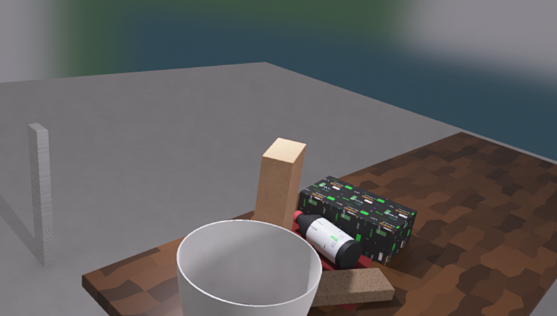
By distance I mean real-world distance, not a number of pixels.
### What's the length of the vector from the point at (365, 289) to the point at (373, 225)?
17.1 cm

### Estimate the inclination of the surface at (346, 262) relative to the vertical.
0 deg

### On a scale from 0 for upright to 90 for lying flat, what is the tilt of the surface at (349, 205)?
90 deg

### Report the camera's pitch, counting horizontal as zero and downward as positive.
23 deg

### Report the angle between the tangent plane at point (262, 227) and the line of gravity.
4 deg

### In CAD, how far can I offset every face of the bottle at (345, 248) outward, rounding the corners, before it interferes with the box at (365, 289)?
2.2 cm

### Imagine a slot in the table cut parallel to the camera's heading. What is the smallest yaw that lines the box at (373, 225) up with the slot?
57 deg

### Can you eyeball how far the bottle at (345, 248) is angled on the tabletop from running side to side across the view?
53 deg

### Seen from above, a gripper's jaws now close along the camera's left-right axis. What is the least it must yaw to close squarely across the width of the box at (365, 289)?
71 deg

